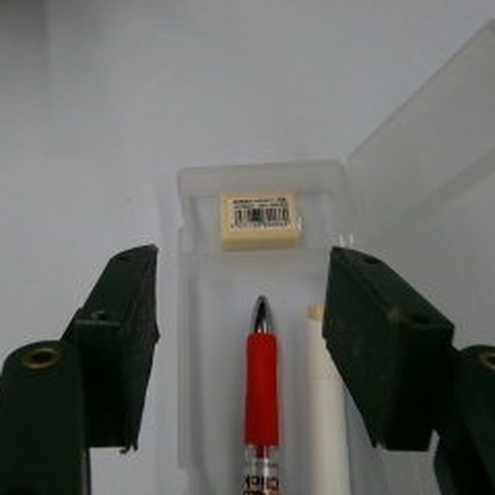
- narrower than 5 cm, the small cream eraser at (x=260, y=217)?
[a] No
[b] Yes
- b
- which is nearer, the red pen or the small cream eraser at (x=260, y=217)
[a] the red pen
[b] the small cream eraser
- a
